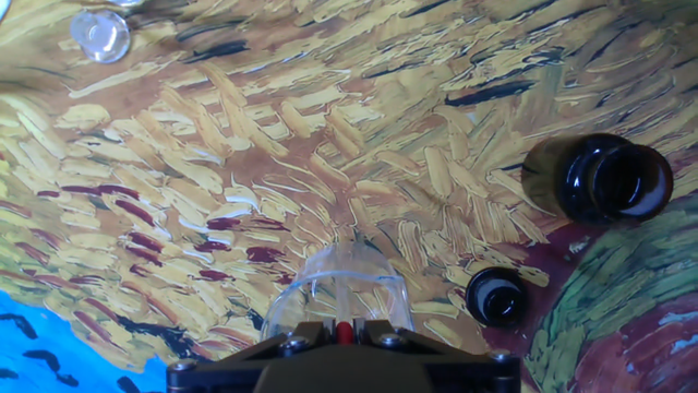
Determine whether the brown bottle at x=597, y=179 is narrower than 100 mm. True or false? True.
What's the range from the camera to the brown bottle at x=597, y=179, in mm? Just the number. 261
